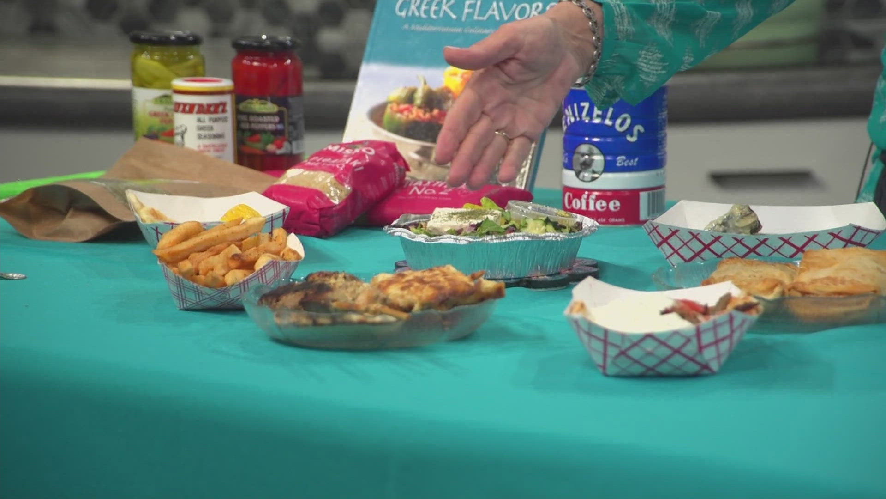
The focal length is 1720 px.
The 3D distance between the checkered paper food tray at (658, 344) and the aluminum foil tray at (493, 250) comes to 1.1 feet.
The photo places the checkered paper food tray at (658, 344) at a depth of 4.3 feet.
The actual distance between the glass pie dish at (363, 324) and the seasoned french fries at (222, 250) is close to 0.8 feet.
